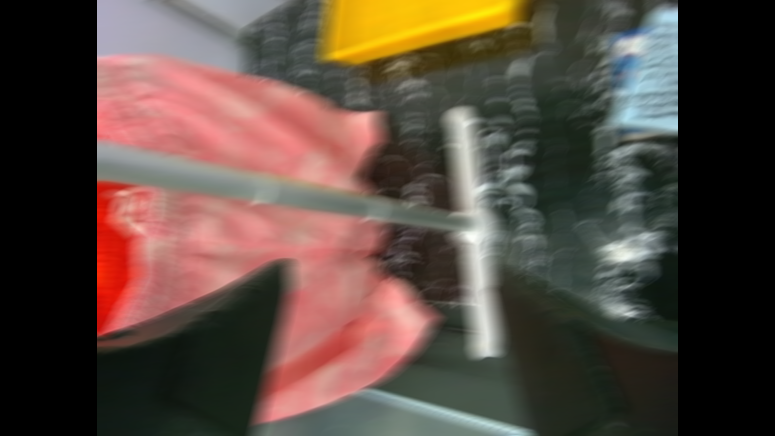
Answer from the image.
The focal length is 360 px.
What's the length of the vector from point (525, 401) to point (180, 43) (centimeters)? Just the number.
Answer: 107.7
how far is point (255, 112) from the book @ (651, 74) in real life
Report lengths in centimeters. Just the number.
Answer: 47.5
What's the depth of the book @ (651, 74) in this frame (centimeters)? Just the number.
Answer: 39.7
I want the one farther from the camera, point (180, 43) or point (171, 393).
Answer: point (180, 43)
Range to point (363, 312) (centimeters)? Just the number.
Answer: 55.2
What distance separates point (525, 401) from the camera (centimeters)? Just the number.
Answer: 11.1
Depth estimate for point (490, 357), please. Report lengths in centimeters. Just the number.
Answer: 51.4
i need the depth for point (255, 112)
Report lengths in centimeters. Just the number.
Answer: 46.0
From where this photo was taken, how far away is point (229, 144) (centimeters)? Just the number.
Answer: 42.1
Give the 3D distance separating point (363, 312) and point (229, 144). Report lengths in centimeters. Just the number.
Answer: 30.6
